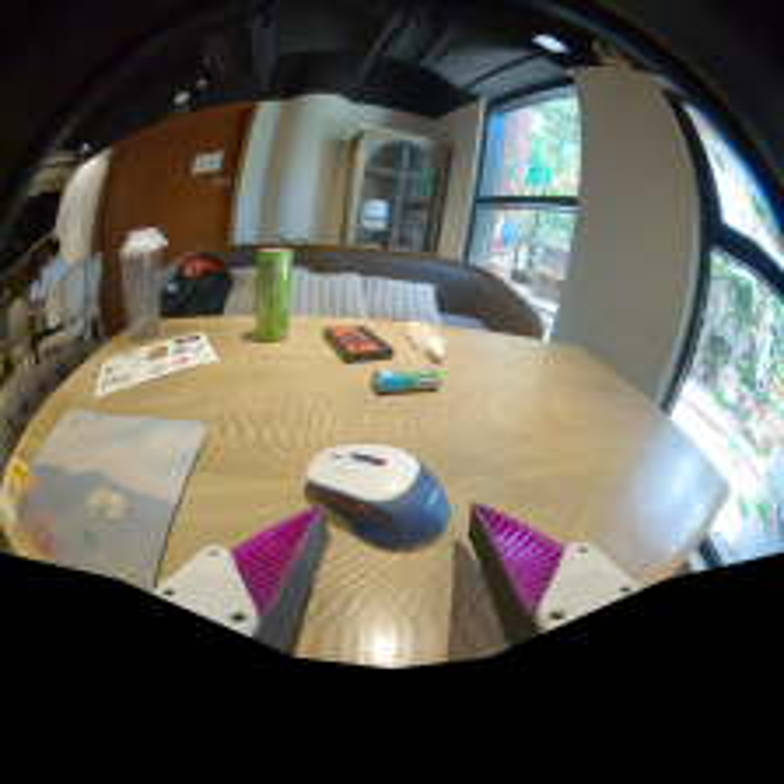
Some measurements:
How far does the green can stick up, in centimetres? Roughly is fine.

It stands 14 cm high.

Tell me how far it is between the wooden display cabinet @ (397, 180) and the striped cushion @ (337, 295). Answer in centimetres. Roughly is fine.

Approximately 172 cm.

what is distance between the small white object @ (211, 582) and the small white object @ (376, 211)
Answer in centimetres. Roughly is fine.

~268 cm

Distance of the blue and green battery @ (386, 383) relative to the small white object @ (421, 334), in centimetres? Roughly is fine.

Around 21 cm, point to point.

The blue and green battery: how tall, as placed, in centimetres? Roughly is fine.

I'd say 2 cm.

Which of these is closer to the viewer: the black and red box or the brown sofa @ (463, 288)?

Going with the black and red box.

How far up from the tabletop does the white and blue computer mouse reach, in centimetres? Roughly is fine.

Its top is 4 cm up.

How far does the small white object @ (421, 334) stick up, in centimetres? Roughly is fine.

Its top is 2 cm up.

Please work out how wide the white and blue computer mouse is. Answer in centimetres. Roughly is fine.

I'd say 6 cm.

